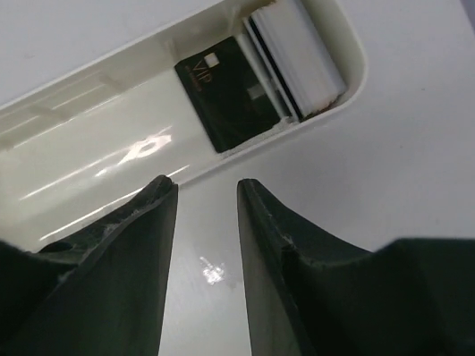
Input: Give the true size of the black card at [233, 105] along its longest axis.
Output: approx. 8.5 centimetres
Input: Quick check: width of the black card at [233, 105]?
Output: approx. 5.9 centimetres
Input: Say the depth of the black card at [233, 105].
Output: approx. 30.3 centimetres
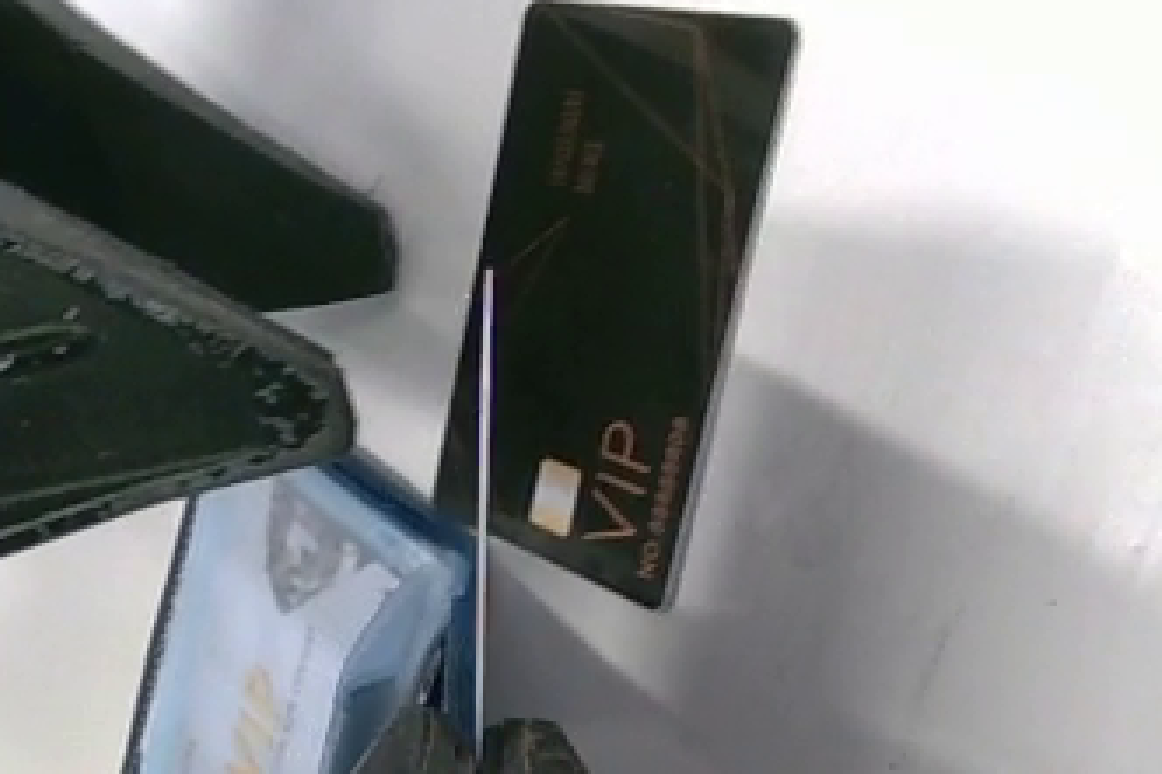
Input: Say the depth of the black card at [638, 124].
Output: approx. 20.0 centimetres
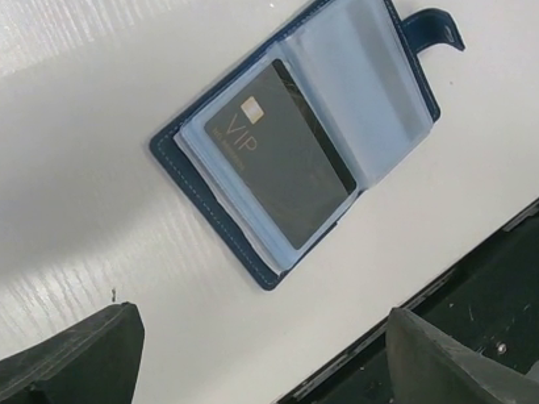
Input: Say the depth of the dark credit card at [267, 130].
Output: approx. 25.6 centimetres
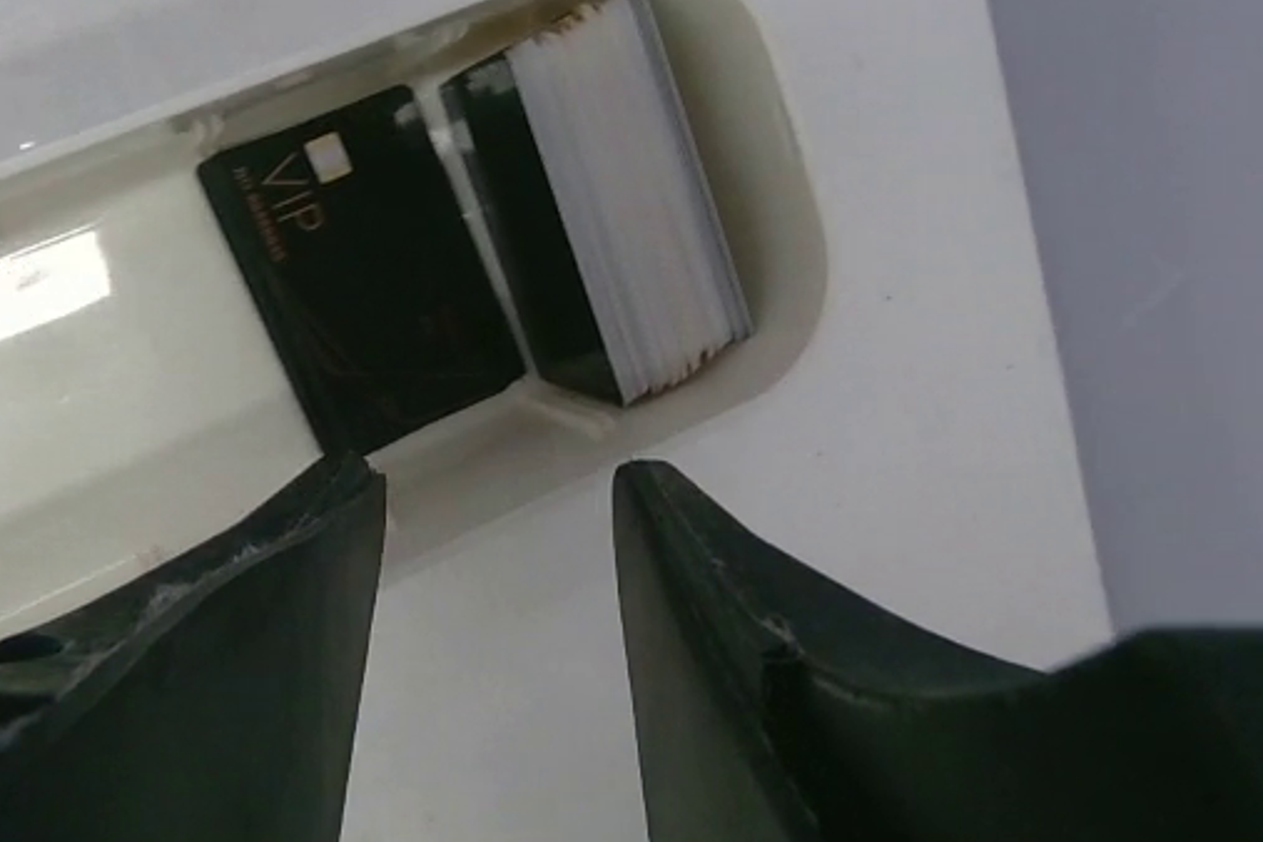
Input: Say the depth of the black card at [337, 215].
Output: approx. 25.4 centimetres
